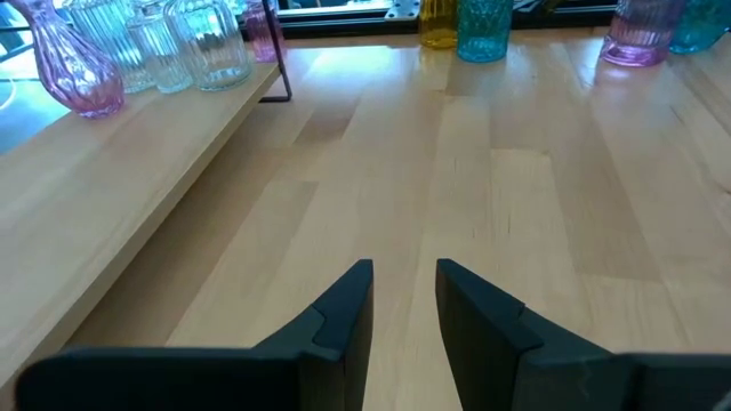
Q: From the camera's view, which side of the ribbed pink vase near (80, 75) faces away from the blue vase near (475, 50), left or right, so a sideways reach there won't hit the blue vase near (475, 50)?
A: left
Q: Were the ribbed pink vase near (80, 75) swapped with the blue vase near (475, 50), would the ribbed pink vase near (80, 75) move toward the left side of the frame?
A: no
